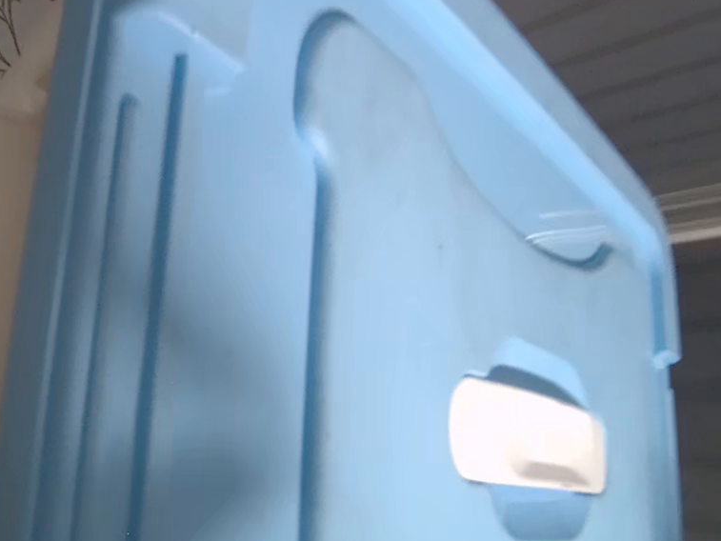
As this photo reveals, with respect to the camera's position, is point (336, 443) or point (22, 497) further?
point (336, 443)

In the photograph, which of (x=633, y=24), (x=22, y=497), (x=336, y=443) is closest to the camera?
(x=22, y=497)

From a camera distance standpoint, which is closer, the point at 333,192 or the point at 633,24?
the point at 333,192

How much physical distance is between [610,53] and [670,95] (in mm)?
83

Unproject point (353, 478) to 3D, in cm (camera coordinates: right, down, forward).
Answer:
(-0.2, 4.0, 13.5)

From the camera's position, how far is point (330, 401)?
13.3cm

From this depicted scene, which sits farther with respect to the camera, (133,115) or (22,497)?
(133,115)

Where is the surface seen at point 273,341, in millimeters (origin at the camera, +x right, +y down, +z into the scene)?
(-17, 13, 121)

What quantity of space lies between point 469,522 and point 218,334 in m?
0.093

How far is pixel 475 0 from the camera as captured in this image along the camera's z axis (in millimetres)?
200

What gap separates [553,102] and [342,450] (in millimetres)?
154

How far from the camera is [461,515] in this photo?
0.168 meters

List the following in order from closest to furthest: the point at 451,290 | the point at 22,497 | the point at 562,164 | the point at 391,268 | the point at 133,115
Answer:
1. the point at 22,497
2. the point at 133,115
3. the point at 391,268
4. the point at 451,290
5. the point at 562,164

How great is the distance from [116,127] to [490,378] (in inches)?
5.04

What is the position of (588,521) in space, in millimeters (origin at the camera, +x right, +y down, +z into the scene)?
(70, 77, 236)

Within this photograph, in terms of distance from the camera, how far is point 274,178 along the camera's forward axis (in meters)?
0.126

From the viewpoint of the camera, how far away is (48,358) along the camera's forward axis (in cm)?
8.4

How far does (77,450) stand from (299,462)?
4.9 centimetres

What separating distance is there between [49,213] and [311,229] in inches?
2.28

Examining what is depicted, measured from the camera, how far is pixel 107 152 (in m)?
0.095

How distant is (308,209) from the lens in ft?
0.441

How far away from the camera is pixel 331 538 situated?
128mm

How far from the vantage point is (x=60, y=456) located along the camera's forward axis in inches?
3.23
